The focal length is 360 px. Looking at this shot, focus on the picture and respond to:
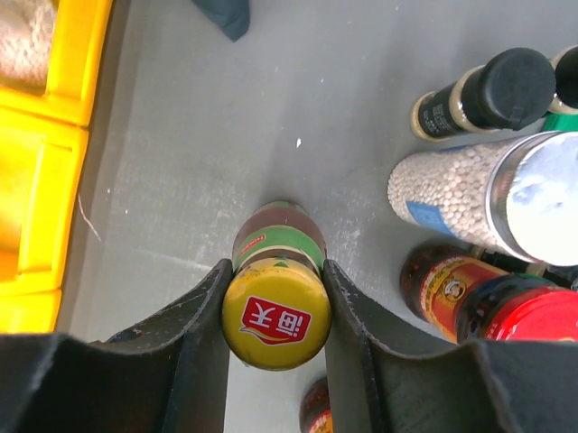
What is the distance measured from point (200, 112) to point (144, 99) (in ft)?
0.147

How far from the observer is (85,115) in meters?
0.244

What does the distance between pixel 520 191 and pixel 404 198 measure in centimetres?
11.4

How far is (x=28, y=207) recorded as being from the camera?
0.774ft

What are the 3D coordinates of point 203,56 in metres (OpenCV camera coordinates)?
(-0.066, -0.126, 0.272)

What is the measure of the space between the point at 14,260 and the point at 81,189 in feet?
0.230

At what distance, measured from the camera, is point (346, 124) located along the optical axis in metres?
0.284

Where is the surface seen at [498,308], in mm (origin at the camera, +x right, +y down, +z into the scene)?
(106, 45, 177)

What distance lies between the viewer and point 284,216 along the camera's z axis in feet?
0.556

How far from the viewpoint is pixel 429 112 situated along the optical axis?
25.2 cm

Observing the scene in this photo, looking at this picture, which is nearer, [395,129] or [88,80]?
[88,80]

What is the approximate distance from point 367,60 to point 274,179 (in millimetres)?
119

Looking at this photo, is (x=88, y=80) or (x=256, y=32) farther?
(x=256, y=32)

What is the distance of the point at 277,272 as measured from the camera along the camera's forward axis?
0.104 meters

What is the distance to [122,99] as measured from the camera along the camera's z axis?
0.896 feet

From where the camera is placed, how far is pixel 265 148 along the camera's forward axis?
28.3cm

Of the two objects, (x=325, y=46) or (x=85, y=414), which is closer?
(x=85, y=414)
